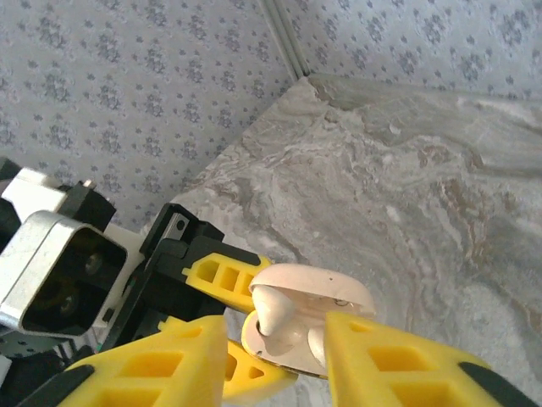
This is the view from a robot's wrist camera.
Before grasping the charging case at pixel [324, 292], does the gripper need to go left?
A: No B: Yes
A
